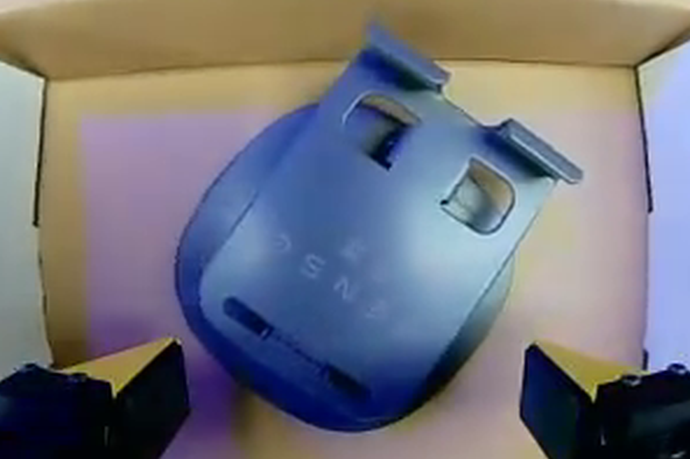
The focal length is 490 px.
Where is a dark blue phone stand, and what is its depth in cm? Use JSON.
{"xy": [353, 257], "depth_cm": 10.5}
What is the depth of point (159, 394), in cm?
9.1
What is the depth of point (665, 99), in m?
0.115
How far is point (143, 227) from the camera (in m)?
0.125
